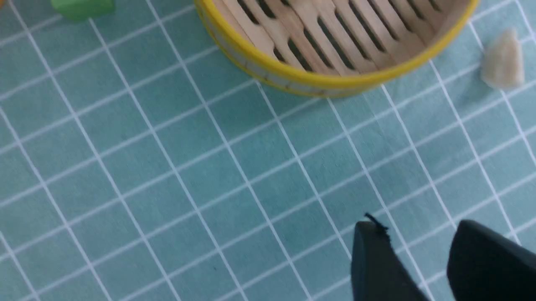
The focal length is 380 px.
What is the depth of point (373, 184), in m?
0.335
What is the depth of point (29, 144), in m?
0.306
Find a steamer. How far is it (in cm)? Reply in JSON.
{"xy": [335, 79], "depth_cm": 26.3}
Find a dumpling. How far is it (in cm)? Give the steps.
Location: (502, 60)
Edges: (498, 34), (503, 90)
Apparent span = √((503 − 498)² + (90 − 34)²) = 56 px
Physical span ≈ 5.1 cm
Depth = focal length × physical span / apparent span = 380 × 5.1 / 56 = 34.6 cm
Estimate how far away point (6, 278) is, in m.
0.305
